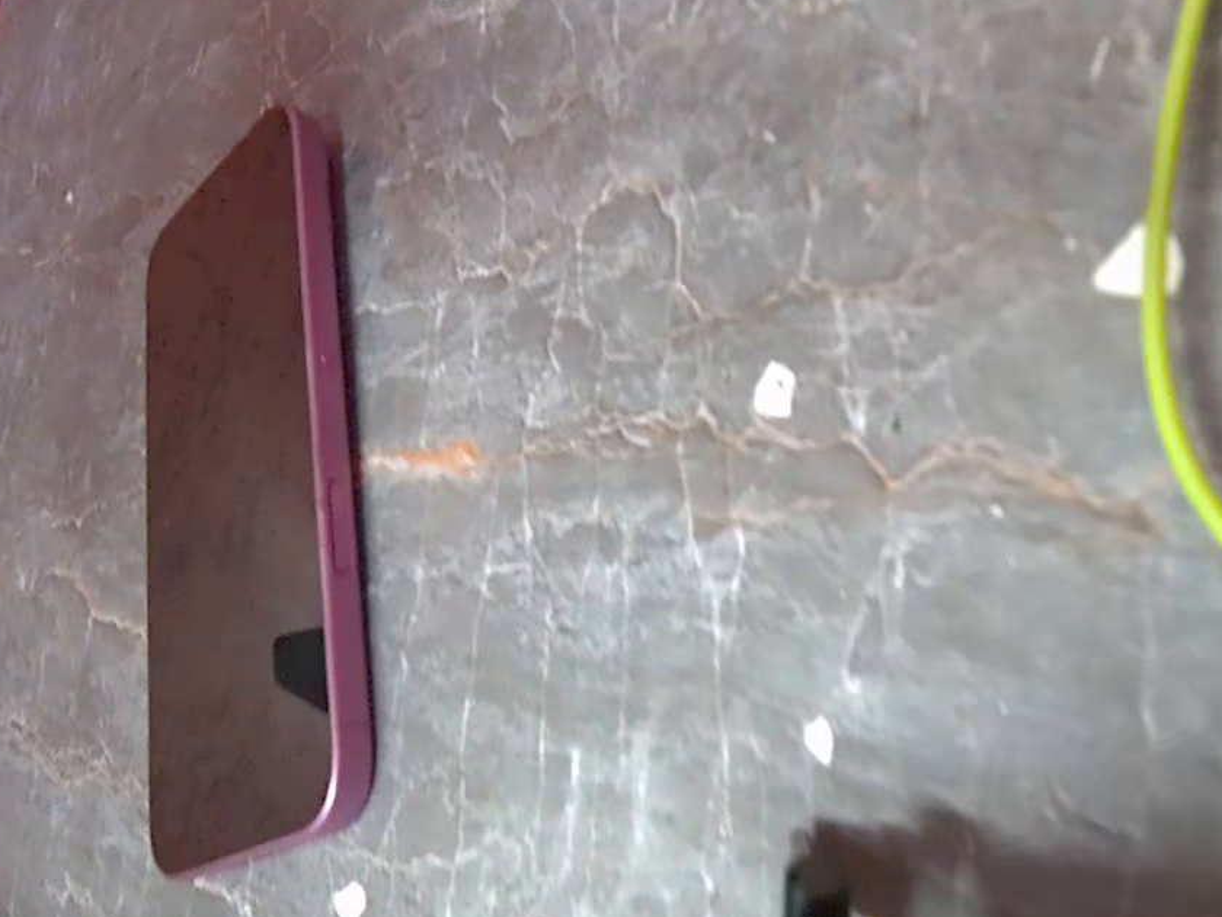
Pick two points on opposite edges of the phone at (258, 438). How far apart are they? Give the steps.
Real size ~ 14.7 cm
Endpoints: (256, 124), (261, 853)
Apparent size = sqrt((261 - 256)**2 + (853 - 124)**2) = 729 px
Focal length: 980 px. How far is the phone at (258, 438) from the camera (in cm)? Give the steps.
Depth = focal length * real size / apparent size = 980 * 14.7 / 729 = 19.8 cm
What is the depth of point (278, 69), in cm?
24.6
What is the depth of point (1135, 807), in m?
0.099
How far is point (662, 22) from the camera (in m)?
0.162
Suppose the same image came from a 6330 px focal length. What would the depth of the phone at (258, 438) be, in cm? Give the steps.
Depth = focal length * real size / apparent size = 6330 * 14.7 / 729 = 127.6 cm
